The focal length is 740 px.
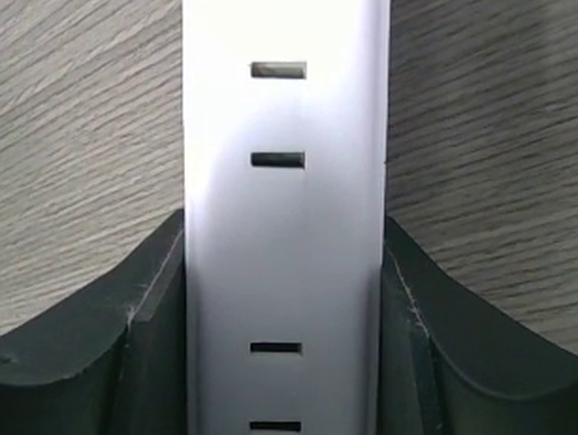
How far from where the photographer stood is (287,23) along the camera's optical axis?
0.333 feet

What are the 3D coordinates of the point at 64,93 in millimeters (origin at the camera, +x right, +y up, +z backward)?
(-72, 40, -236)

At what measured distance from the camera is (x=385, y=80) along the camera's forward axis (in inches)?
4.15

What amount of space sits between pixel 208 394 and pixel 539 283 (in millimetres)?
83

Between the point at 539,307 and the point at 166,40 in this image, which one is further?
the point at 166,40

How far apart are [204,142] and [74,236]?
0.15 meters

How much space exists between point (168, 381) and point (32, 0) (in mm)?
174

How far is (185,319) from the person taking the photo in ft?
0.39

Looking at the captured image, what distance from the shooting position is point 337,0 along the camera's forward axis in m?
0.10

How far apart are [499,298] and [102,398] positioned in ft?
0.38

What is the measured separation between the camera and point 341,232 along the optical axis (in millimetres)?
108

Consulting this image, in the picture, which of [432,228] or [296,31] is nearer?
[296,31]

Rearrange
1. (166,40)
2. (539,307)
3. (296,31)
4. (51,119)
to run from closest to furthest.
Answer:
(296,31)
(539,307)
(166,40)
(51,119)

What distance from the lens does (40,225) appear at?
255mm

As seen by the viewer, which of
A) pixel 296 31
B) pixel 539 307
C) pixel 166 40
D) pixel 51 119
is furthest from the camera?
pixel 51 119

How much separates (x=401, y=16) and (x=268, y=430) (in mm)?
98

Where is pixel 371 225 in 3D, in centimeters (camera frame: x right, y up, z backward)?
(1.2, -0.1, -10.9)

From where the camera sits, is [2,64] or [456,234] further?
[2,64]

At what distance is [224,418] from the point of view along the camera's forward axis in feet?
0.38

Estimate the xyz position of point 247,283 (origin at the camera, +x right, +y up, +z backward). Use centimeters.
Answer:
(-0.6, -0.9, -11.0)

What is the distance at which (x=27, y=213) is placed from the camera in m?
0.26

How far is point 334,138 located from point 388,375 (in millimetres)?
37

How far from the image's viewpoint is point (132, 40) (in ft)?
0.70
